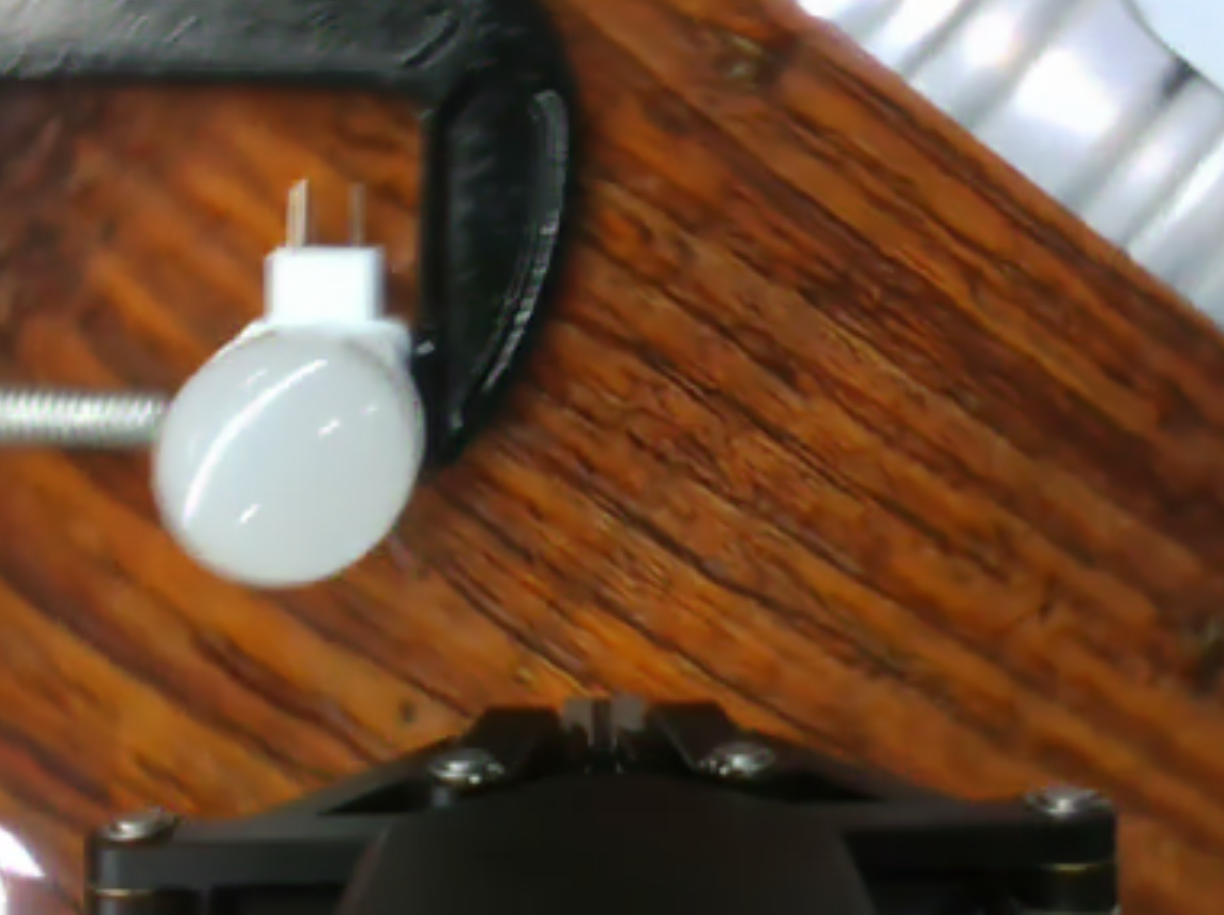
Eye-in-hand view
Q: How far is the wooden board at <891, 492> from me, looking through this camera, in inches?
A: 16.0 in
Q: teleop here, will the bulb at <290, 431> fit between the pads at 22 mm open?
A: nope
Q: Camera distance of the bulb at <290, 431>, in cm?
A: 28.3 cm
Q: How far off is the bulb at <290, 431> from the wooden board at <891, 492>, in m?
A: 0.188 m
